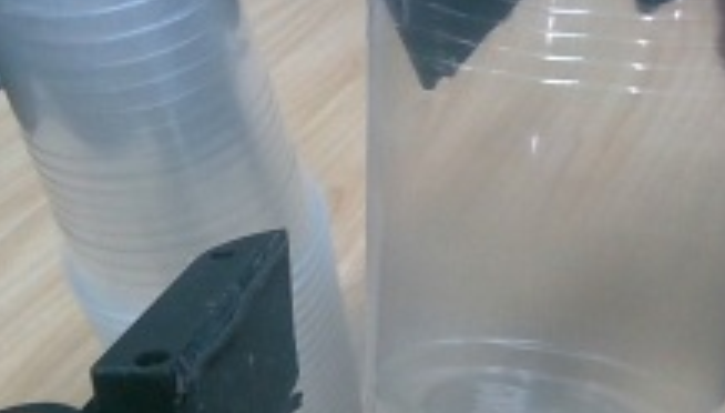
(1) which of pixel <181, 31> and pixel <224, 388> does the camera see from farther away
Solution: Pixel <181, 31>
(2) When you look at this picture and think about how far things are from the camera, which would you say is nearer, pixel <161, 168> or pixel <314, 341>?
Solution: Pixel <161, 168>
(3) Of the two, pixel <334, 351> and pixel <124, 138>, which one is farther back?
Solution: Pixel <334, 351>
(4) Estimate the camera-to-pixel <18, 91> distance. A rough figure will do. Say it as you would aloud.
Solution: Sixteen centimetres
